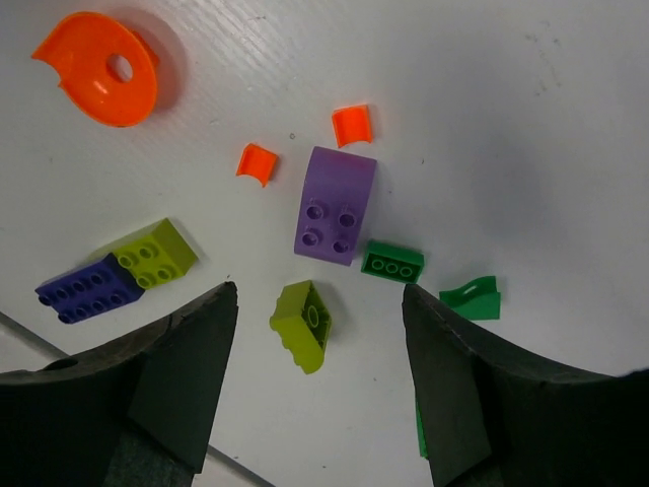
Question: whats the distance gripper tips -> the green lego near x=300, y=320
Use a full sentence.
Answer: The green lego near x=300, y=320 lies roughly 7.8 centimetres from the fingertips.

